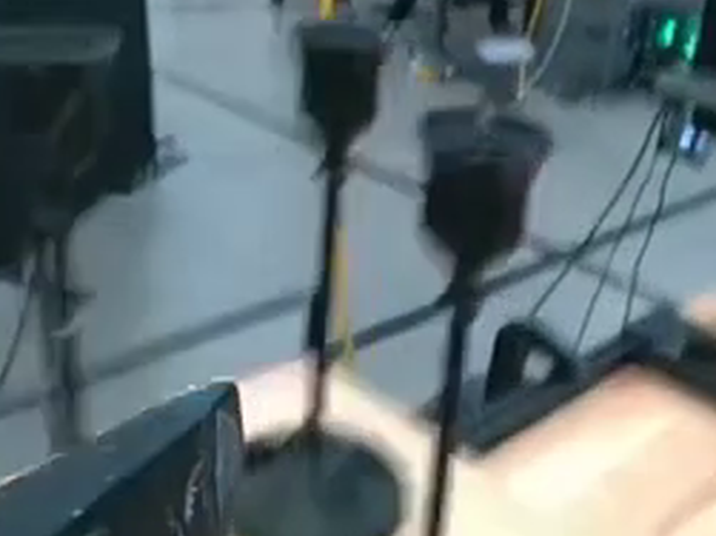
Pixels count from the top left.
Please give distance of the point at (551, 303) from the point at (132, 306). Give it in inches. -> About 44.8 in.
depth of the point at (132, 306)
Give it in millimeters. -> About 2439 mm.
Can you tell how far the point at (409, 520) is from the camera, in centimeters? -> About 32.9 cm.
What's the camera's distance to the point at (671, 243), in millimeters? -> About 3000 mm.
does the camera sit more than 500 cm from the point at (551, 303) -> No.
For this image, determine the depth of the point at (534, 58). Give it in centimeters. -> About 439.8 cm.
